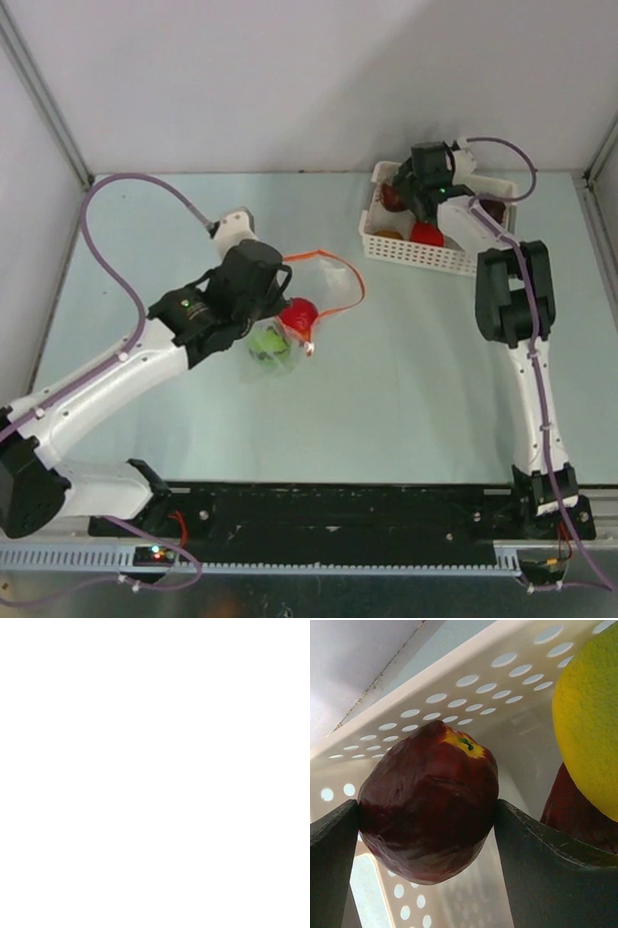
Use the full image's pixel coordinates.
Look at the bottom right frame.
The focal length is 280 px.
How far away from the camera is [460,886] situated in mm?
196

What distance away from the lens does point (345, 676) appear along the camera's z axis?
0.216m

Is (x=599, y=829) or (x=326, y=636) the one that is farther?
(x=326, y=636)

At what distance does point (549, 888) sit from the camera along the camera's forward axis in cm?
8.6

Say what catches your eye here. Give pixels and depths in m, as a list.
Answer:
- dark maroon apple (430, 806): 0.109 m
- white basket (424, 704): 0.120 m

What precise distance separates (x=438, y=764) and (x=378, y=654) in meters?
0.151

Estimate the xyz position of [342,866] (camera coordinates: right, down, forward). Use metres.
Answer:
(-0.051, 0.039, 0.110)

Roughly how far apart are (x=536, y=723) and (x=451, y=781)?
75 millimetres

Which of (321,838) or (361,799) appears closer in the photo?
(321,838)

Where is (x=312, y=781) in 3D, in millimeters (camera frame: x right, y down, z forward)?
(-88, 4, 150)

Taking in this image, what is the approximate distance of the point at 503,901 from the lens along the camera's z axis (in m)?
0.181

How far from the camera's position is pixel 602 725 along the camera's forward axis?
8.7 centimetres

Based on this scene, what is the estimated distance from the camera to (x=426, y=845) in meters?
0.115

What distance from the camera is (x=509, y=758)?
0.170 meters

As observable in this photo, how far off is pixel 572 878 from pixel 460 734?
0.243ft

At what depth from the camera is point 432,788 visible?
0.108m

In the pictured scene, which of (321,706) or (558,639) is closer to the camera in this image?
(558,639)

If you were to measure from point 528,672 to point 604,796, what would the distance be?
0.056m
